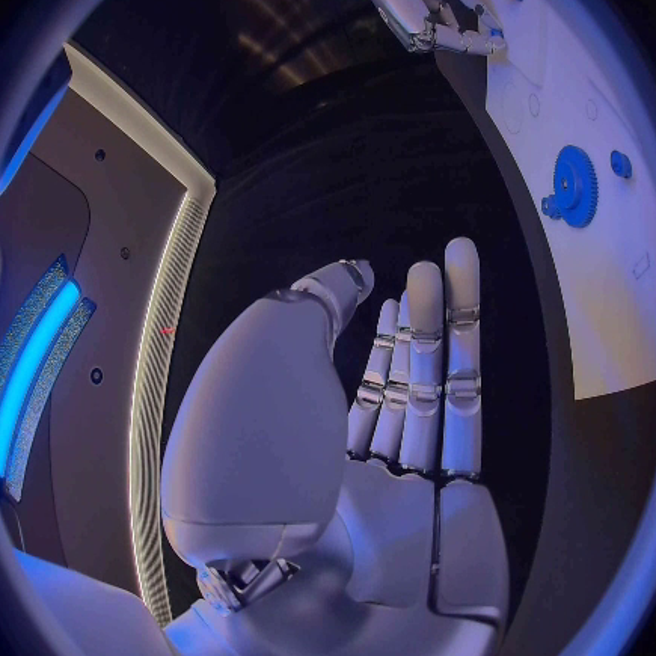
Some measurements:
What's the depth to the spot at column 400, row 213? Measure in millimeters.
It's roughly 716 millimeters from the lens.
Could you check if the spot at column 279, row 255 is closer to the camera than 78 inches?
Yes
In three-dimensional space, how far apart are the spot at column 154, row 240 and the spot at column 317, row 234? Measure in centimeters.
Just about 131.0 centimeters.
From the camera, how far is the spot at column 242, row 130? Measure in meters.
The camera is 1.233 meters from the spot at column 242, row 130.
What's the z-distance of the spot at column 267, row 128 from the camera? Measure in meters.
Around 1.219 meters.
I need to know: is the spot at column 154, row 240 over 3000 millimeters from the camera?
No
